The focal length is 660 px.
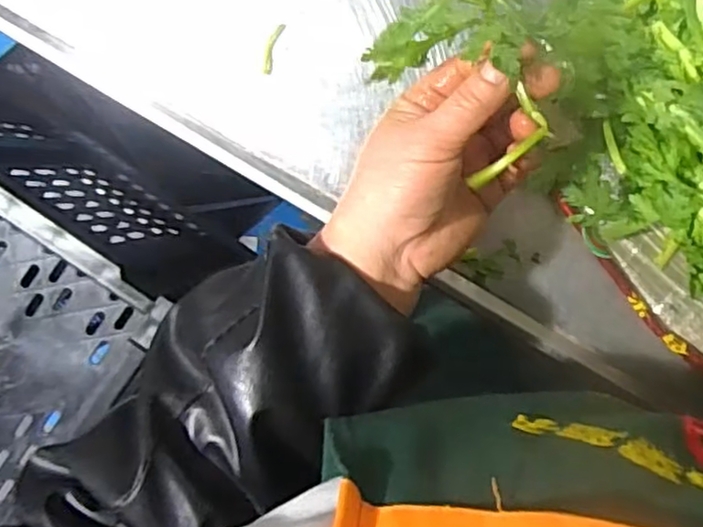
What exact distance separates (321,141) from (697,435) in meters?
0.275

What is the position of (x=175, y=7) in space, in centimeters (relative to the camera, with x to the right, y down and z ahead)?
(-11.5, -17.1, 42.5)

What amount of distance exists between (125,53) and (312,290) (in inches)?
9.44

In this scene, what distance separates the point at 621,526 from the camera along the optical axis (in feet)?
0.640

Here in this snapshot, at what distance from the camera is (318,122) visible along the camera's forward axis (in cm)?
43.1

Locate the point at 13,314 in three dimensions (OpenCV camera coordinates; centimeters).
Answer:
(-31.6, 3.9, 68.5)

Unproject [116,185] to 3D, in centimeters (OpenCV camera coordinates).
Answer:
(-20.0, -7.4, 59.3)

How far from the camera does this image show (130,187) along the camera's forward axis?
0.601 m

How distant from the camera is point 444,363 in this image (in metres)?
0.608

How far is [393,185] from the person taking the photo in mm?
301

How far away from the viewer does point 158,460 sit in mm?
300

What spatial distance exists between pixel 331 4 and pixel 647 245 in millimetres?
256

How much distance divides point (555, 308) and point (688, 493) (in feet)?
0.690

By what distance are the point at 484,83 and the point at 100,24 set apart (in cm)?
27.8

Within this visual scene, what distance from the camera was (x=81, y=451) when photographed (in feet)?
1.066

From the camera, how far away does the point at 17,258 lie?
2.219ft

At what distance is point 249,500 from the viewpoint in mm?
305
